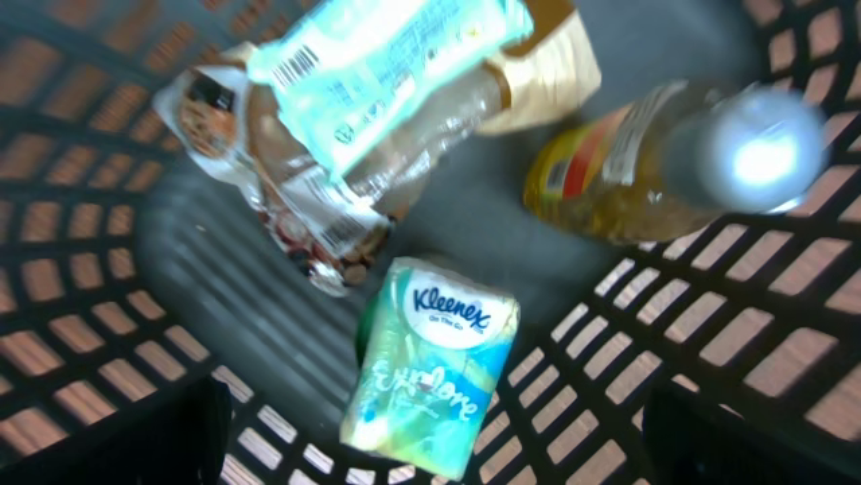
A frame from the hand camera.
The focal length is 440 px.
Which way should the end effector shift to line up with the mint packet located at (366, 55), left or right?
Left.

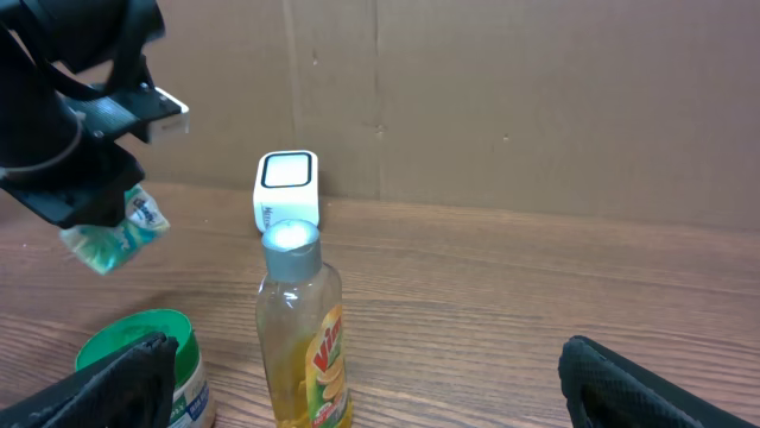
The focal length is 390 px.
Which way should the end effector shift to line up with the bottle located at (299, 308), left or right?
Left.

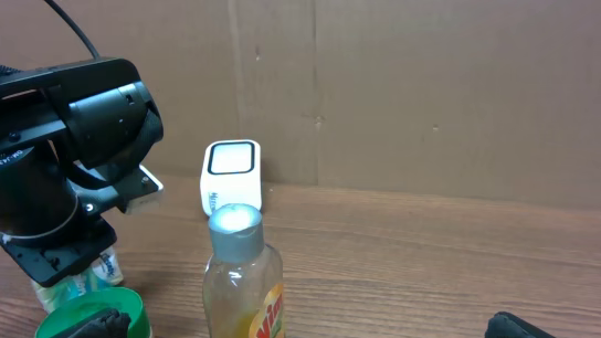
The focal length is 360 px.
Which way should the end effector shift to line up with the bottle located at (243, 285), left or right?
Left.

